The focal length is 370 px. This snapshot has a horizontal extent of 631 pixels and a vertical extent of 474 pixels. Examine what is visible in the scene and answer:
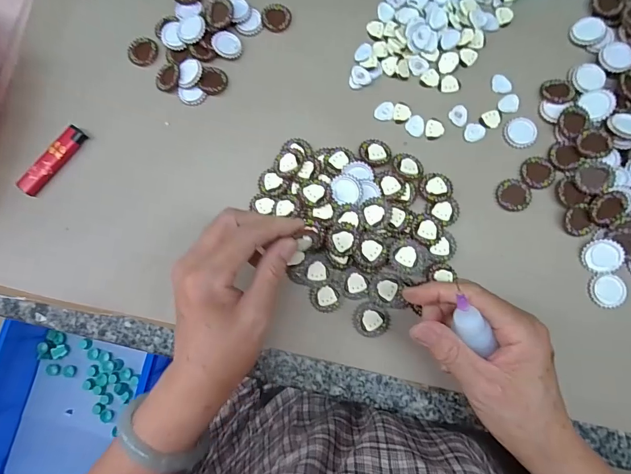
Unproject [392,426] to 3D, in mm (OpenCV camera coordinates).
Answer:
(59, 145, 276)

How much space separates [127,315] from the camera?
1.072 ft

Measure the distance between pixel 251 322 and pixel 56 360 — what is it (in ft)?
3.723

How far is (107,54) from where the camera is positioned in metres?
0.400

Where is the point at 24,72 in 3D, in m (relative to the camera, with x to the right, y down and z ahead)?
(-0.297, -0.167, 0.372)

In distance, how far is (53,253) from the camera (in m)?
0.331

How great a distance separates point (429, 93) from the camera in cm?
34.3

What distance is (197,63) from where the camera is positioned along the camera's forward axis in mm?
346

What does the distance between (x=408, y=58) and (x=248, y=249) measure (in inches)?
9.66

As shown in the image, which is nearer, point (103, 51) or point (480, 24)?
point (480, 24)

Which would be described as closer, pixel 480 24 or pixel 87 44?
pixel 480 24

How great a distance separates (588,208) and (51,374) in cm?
131.5

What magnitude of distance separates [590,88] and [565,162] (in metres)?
0.074

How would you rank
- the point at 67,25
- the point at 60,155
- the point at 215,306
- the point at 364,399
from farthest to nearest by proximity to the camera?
the point at 67,25 → the point at 60,155 → the point at 364,399 → the point at 215,306

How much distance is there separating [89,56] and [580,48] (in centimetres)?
48.6

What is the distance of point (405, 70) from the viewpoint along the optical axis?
0.343 metres

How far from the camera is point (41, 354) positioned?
1.048 m

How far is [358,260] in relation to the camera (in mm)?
301

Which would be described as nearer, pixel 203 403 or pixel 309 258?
pixel 203 403

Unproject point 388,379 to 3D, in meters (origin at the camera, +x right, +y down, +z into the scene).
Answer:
(0.063, 0.122, 0.311)

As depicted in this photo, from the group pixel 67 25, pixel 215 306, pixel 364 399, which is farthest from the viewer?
pixel 67 25

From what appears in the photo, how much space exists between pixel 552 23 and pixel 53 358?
4.366 ft

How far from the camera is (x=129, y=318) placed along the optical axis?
0.328 meters
